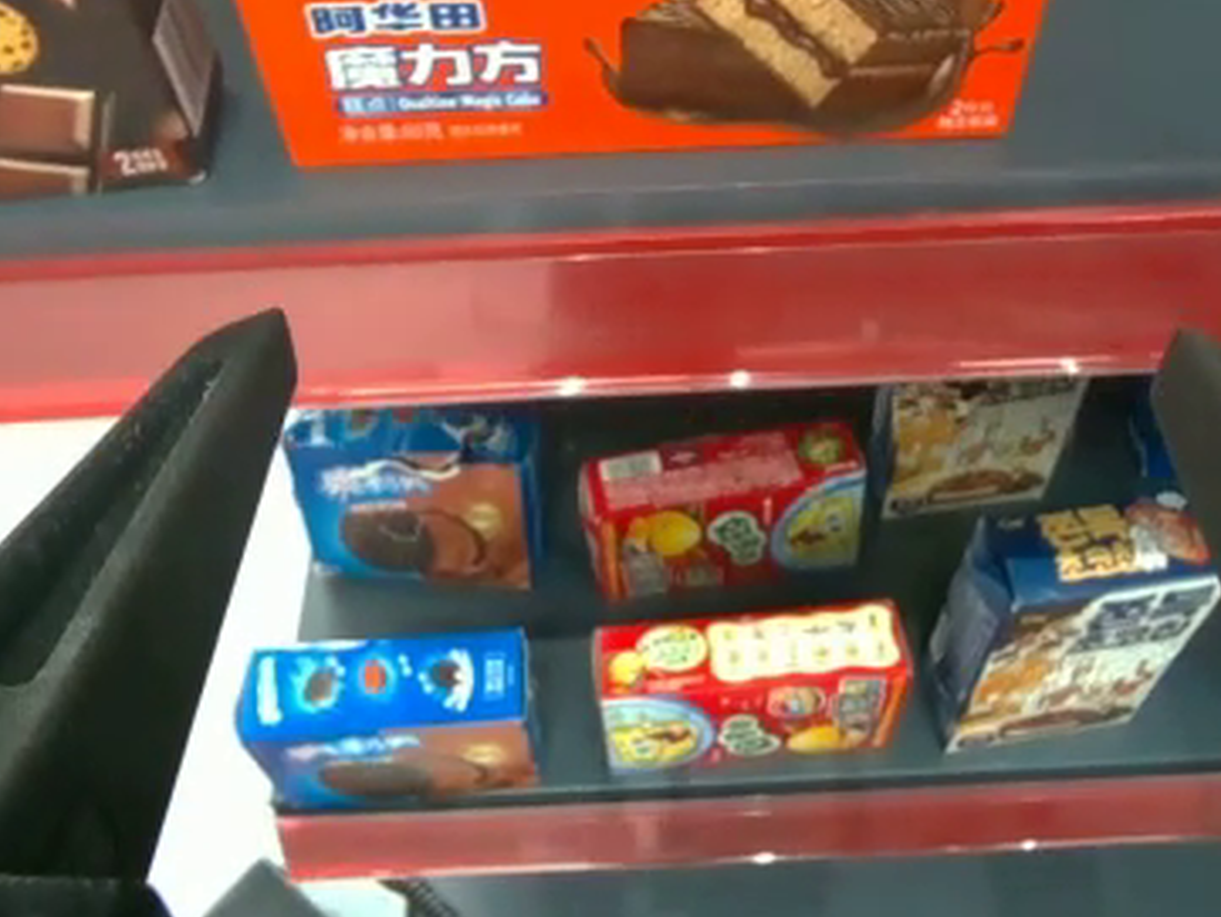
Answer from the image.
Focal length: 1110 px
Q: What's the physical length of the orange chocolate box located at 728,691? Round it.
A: close to 14cm
